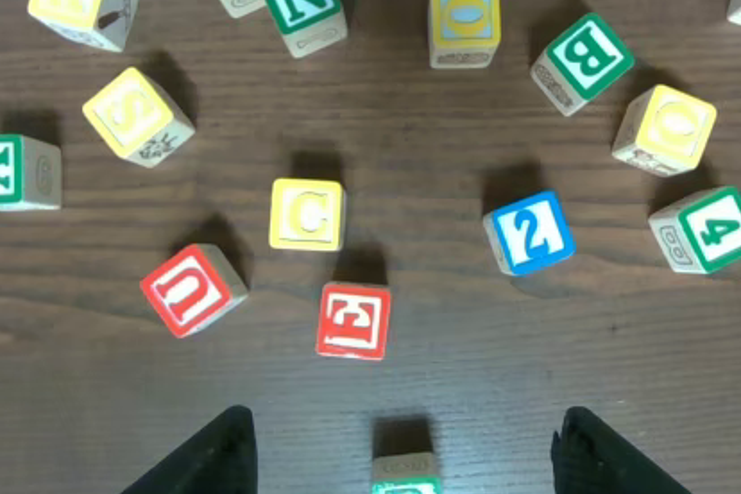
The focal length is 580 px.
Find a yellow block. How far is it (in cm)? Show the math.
Position in the image: (308, 201)
Endpoints: (304, 250), (310, 180)
Size in pixels = √((310 - 304)² + (250 - 180)²) = 70 px
Physical size ≈ 3.0 cm
Depth = focal length · physical size / size in pixels = 580 · 3.0 / 70 = 24.9 cm
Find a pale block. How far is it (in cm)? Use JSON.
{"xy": [85, 2], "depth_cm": 25.1}
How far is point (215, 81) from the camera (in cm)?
28.2
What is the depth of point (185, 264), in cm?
24.8
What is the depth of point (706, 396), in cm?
28.0
